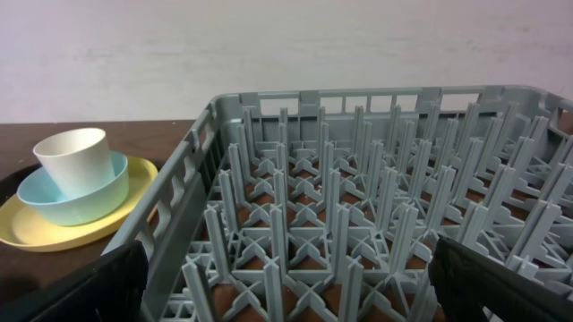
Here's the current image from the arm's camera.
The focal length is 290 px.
### Less than 1400 millimeters between the lens and pixel 131,114? Yes or no?
Yes.

### Find the distance between pixel 269,131 and the camera. Use millimetres. Tell me briefly.
Pixel 269,131 sits 476 millimeters from the camera.

### Say which is nearer to the lens: pixel 477,283 or pixel 25,170. Tell me briefly.
Looking at pixel 477,283 and pixel 25,170, what sits nearer the lens is pixel 477,283.

### If I drew a straight line from pixel 477,283 to pixel 25,170, how long would it be (millimetres)? Tell me briefly.
The straight-line distance between pixel 477,283 and pixel 25,170 is 596 millimeters.

### Distance between pixel 295,139 and pixel 269,131 please
Use millimetres. Tell me briefly.
The vector from pixel 295,139 to pixel 269,131 has a length of 43 millimeters.

### Work out how far pixel 320,182 is from pixel 131,114. Use millimetres. Tell me briefly.
The segment joining pixel 320,182 and pixel 131,114 has a length of 479 millimeters.

### Which is farther out, pixel 295,139 or pixel 156,87? Tell me briefly.
For pixel 295,139 versus pixel 156,87, the deeper object is pixel 156,87.

